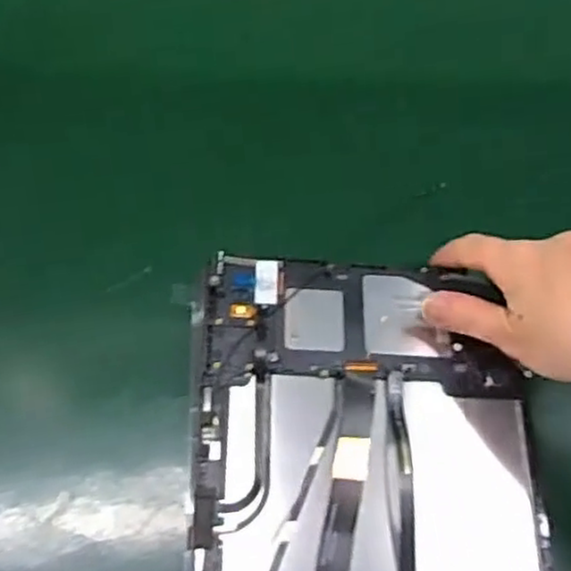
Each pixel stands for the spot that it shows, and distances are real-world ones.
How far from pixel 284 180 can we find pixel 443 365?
1.247ft

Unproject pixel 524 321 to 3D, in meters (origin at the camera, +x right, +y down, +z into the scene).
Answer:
(0.096, 0.015, 0.296)

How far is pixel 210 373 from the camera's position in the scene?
0.323 m

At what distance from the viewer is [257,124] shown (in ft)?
2.217

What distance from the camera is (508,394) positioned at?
33.3cm

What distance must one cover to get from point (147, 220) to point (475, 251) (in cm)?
39.4

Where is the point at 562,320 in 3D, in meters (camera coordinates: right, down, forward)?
(0.106, 0.014, 0.282)

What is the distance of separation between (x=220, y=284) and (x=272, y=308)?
28mm

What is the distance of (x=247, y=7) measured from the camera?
0.652 m

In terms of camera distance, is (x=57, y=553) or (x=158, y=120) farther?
(x=158, y=120)

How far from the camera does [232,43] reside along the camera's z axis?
2.146 ft

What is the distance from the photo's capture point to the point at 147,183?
2.137 feet

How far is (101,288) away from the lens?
640mm

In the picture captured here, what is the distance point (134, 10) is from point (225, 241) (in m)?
0.218

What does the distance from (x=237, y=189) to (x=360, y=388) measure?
382 millimetres

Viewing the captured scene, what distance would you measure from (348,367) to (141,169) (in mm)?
383

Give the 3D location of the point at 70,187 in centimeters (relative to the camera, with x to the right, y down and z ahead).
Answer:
(-19.0, -8.6, 61.7)

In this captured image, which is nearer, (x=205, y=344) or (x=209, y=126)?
(x=205, y=344)

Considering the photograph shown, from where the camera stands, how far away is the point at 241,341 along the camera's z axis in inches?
12.99

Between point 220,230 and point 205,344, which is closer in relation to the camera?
point 205,344

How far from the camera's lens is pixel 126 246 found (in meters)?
0.649
